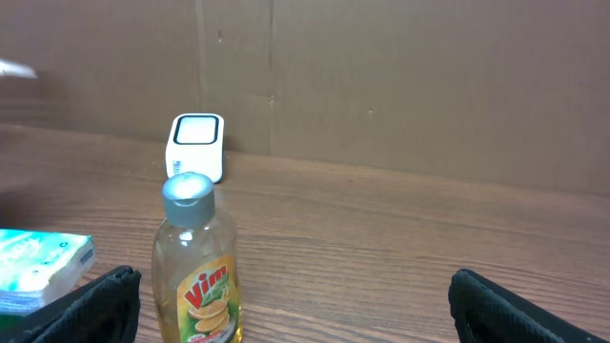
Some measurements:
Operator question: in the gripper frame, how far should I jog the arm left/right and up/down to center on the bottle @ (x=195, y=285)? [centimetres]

7.1 cm to the left and 8.4 cm down.

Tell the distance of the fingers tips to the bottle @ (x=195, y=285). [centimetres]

13.8 cm.

